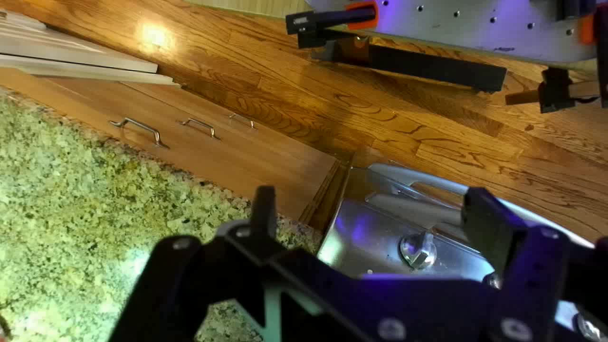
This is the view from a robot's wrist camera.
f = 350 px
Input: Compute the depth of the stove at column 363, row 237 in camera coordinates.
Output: approximately 49.7 cm
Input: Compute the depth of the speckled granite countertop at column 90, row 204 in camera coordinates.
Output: approximately 55.6 cm
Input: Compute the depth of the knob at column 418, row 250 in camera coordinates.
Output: approximately 47.6 cm
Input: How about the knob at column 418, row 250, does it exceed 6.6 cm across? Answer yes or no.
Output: no
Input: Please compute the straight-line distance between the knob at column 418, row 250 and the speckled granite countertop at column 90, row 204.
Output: approximately 50.6 cm
